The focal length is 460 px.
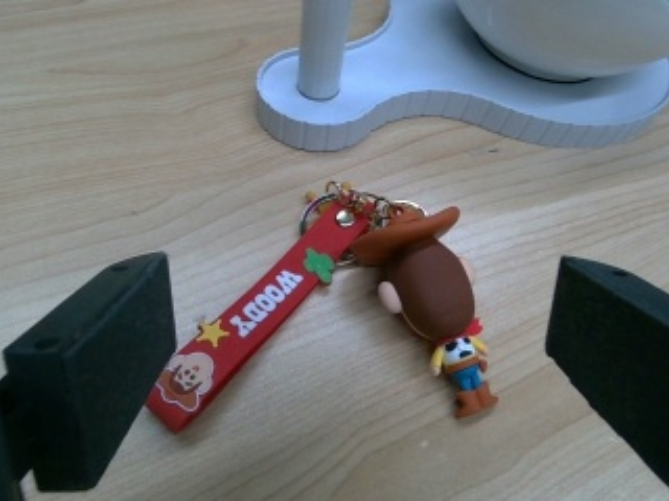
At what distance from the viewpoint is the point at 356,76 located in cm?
22.3

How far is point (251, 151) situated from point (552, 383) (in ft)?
0.50

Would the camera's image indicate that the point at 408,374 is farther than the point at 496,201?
No

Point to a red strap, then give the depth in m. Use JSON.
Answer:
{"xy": [256, 318], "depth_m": 0.154}

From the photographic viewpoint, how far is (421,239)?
157 mm

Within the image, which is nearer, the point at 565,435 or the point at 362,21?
the point at 565,435

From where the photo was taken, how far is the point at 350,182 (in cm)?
20.2

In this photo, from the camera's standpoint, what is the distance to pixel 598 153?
0.776ft

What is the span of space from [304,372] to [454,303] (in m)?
0.06

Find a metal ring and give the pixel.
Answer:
[304,218]

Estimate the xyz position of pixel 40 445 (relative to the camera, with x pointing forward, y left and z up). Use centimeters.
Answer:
(6.0, 4.0, -2.7)

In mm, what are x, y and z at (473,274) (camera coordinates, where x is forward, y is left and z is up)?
(184, -55, -10)

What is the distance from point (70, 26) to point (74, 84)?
0.05 m

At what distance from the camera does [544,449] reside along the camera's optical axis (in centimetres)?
15.2

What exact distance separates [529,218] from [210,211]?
0.14m

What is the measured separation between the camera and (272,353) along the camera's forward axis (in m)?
0.16

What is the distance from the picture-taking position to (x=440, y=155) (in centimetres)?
22.0

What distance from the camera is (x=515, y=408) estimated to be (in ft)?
0.52

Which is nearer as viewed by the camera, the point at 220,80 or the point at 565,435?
the point at 565,435
